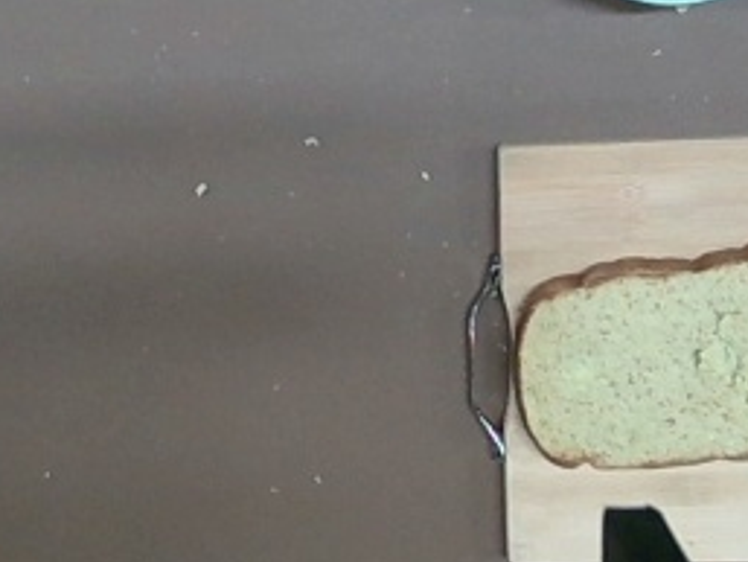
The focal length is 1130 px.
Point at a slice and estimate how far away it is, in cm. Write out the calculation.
Pixel: (647, 359)
Opposite edges: (643, 259), (661, 465)
Size in pixels = √((661 - 643)² + (465 - 259)²) = 207 px
Actual size ≈ 10.9 cm
Distance from the camera = focal length · actual size / size in pixels = 1130 · 10.9 / 207 = 59.5 cm
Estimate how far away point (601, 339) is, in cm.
58.5
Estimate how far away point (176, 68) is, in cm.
60.9
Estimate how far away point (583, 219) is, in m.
0.596
